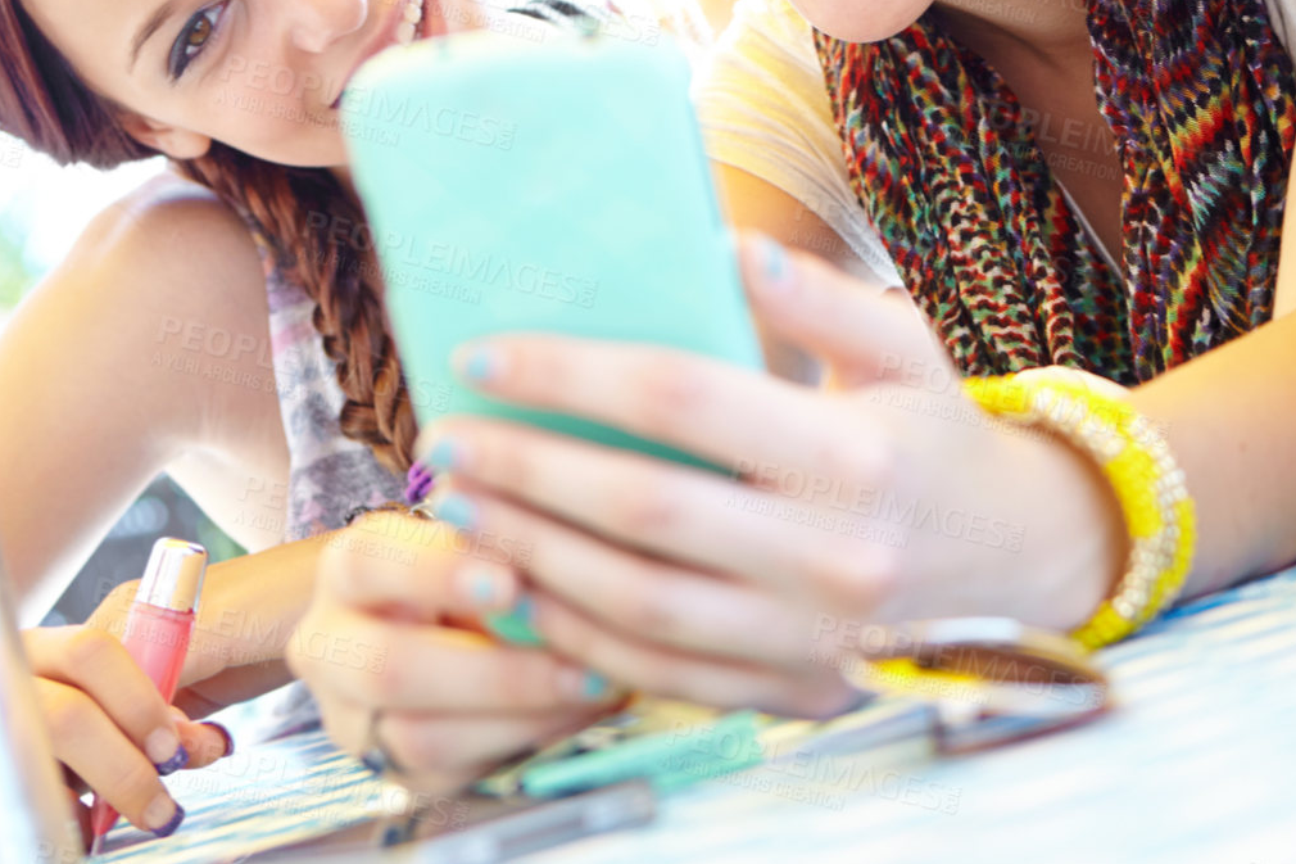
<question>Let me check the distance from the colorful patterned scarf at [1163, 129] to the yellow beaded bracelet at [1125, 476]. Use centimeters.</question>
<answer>Around 42.5 cm, point to point.</answer>
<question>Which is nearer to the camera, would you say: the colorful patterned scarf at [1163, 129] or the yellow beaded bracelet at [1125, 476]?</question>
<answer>Looks like the yellow beaded bracelet.</answer>
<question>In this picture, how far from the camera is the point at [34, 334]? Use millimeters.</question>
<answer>It's roughly 1358 mm from the lens.</answer>
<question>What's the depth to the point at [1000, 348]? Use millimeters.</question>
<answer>1195 mm or so.</answer>
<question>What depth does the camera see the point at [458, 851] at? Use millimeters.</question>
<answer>It's about 576 mm away.</answer>
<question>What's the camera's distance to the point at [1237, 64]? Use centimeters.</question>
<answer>I'd estimate 109.5 cm.</answer>
